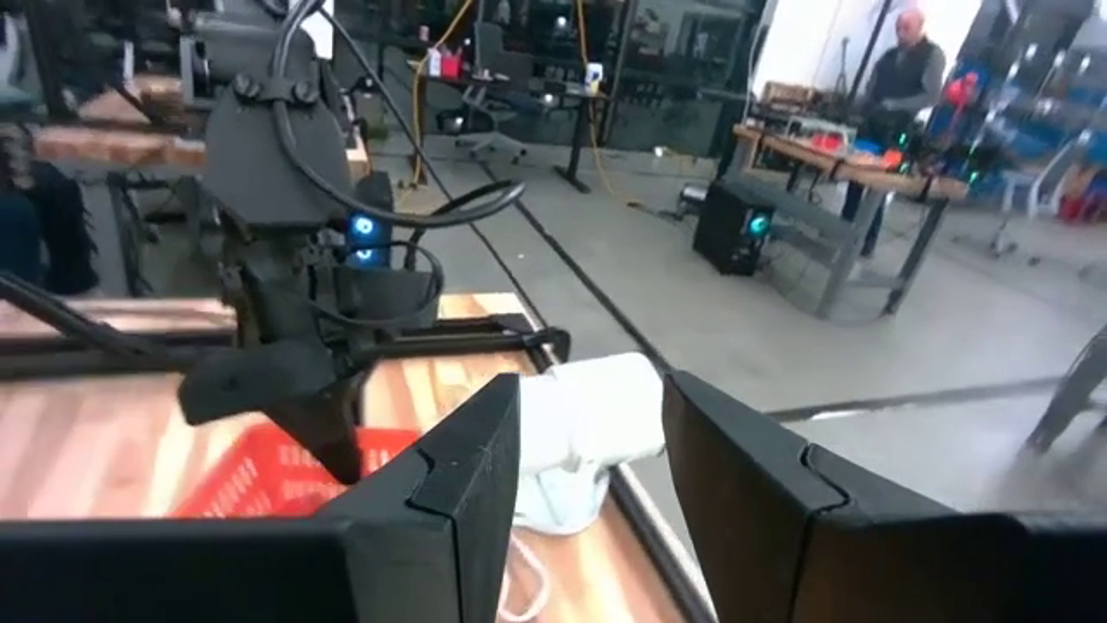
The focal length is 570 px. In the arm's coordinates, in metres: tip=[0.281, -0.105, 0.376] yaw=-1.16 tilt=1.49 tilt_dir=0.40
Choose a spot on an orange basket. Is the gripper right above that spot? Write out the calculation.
Orange basket: at (267, 481)
Going straight down, the gripper lands: below the picture
Offset right in the picture ≈ -0.163 m
Offset up in the picture ≈ 0.178 m
Picture right, in the arm's axes = (cos(yaw), sin(yaw)) = (cos(-1.16), sin(-1.16)) = (0.399, -0.917)
Picture up, in the arm's axes = (-sin(yaw), cos(yaw)) = (0.917, 0.399)
Move = offset right · picture right + offset up · picture up = -0.163 · (0.399, -0.917) + 0.178 · (0.917, 0.399) = (0.098, 0.220) m
New position = tip + move = (0.281, -0.105) + (0.098, 0.220) = (0.379, 0.115) m
Distance to move = √(0.098² + 0.220²) = 0.241 m
Lined up (within 0.02 m)? 0.241 ≥ 0.02, so no
